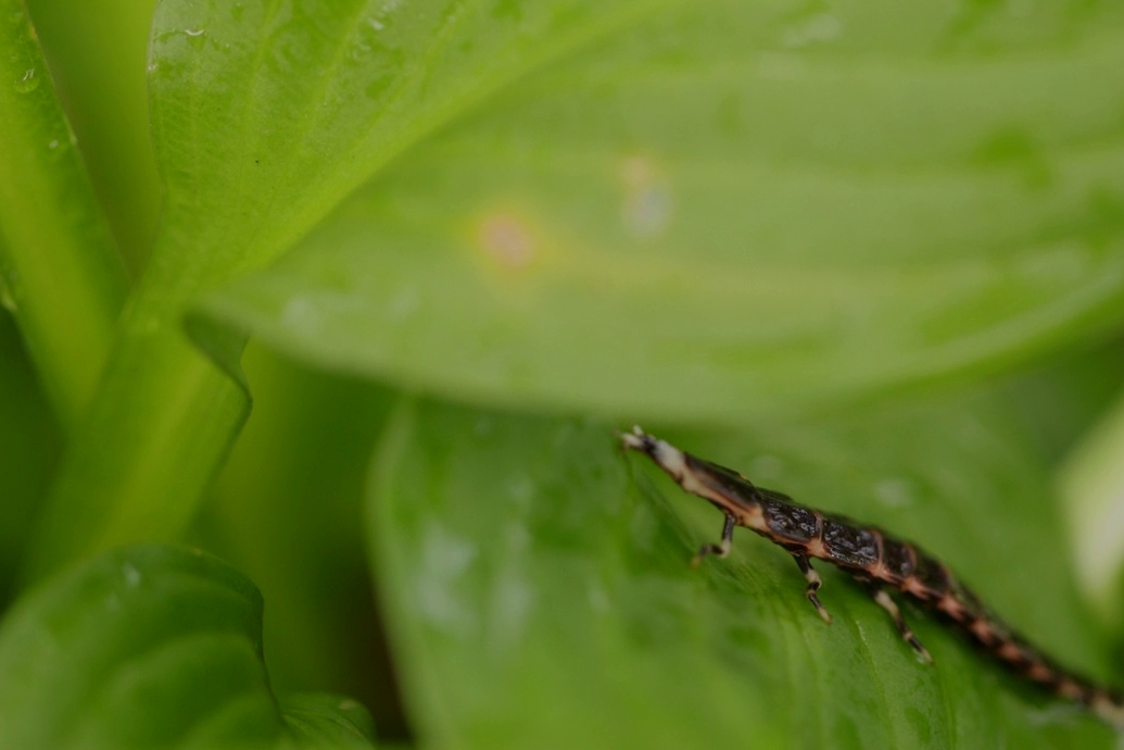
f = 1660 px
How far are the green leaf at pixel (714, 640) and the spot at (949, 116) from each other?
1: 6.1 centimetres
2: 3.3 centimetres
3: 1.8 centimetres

3

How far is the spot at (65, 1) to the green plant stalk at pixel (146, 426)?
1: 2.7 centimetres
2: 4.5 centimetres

1

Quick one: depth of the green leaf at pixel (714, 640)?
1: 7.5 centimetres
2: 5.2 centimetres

2

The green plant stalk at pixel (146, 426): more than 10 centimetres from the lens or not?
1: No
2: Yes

1

